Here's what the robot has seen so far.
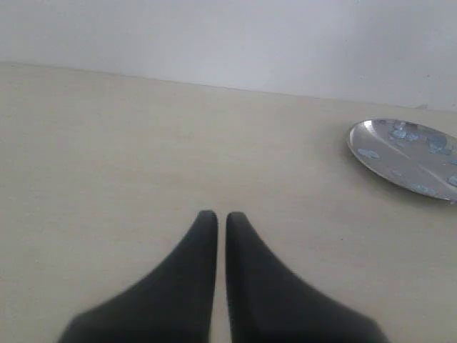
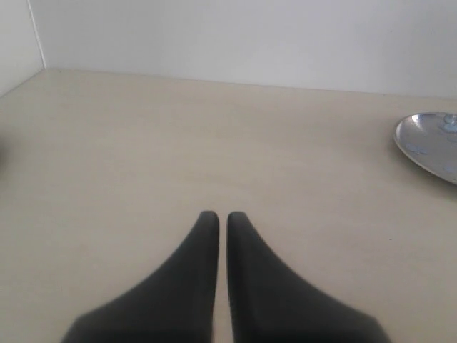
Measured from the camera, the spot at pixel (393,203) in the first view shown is 42 centimetres away.
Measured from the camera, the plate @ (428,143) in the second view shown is 51 centimetres away.
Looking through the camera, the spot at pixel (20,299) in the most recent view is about 29 centimetres away.
